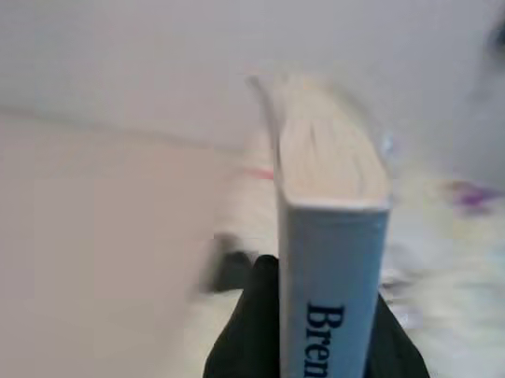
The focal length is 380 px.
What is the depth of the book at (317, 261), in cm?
5.6
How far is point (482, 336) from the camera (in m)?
0.401
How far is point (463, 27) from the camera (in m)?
0.844
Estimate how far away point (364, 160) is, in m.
0.062
